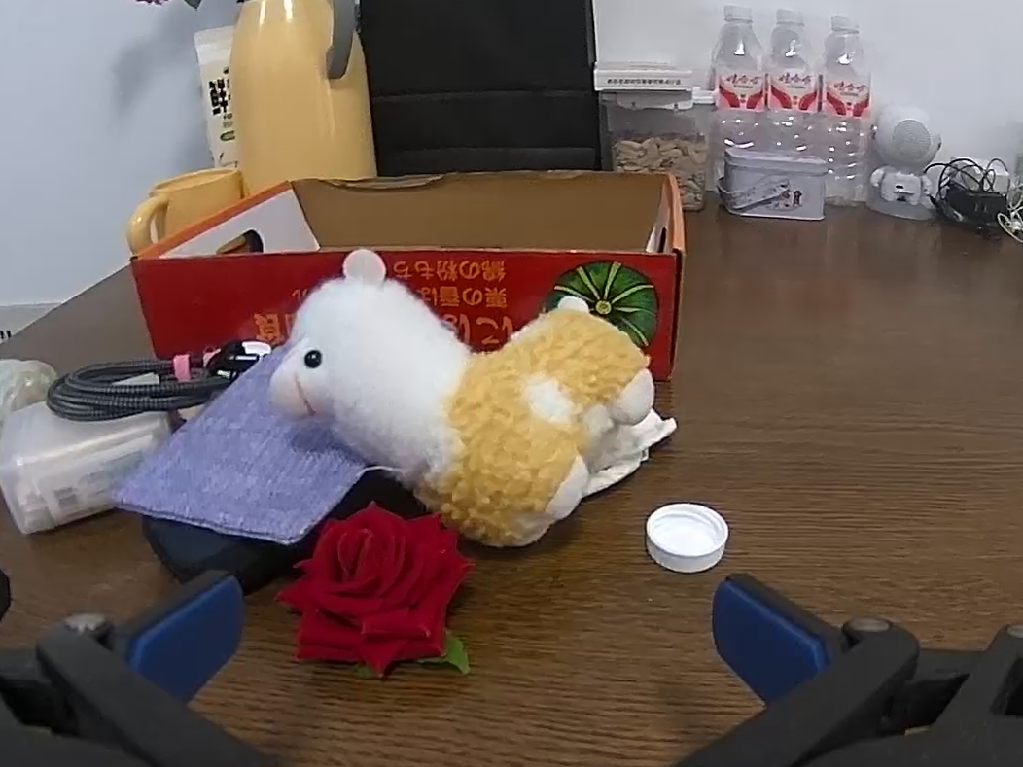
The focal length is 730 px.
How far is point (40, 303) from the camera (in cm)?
112.8
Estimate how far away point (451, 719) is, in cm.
19.7
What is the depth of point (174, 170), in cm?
95.7
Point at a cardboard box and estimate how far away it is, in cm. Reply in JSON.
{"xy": [198, 279], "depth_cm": 40.2}
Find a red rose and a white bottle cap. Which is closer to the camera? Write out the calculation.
Red rose: at (382, 577), depth ≈ 21.0 cm
White bottle cap: at (685, 538), depth ≈ 24.8 cm
Comparison: 21.0 < 24.8
Answer: red rose
